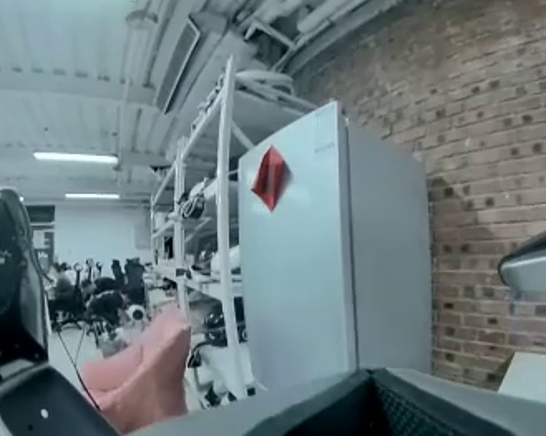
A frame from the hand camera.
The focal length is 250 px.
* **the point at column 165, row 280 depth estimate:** 338.0 cm
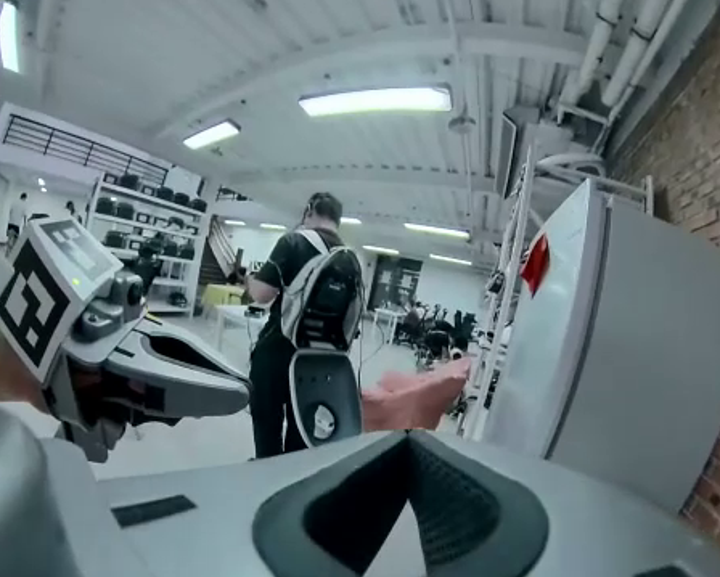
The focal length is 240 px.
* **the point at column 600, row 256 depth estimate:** 31.5 cm
